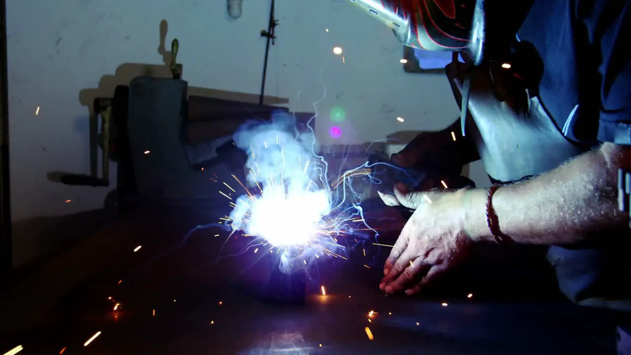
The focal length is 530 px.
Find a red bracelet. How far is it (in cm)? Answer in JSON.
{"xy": [493, 217], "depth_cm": 70.9}
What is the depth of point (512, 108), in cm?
85.9
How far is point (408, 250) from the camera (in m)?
0.804
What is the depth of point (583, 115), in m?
0.682
